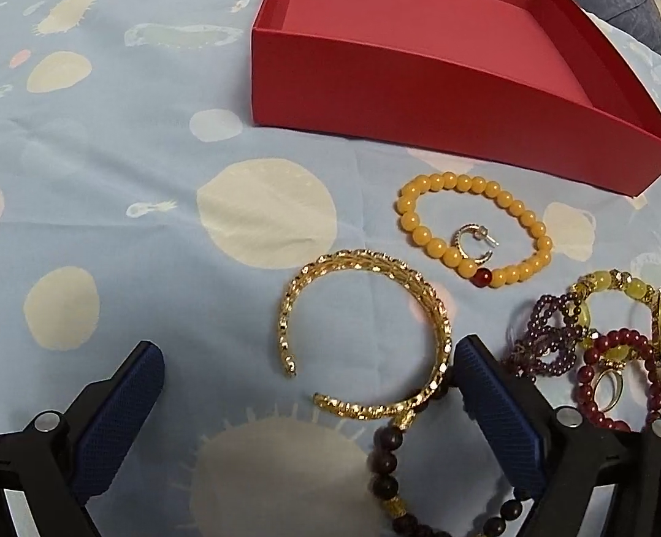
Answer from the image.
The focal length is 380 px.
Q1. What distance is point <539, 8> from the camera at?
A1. roughly 10.2 inches

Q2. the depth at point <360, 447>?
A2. roughly 4.4 inches

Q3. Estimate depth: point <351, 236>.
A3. roughly 5.6 inches

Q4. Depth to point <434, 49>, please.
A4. roughly 8.2 inches

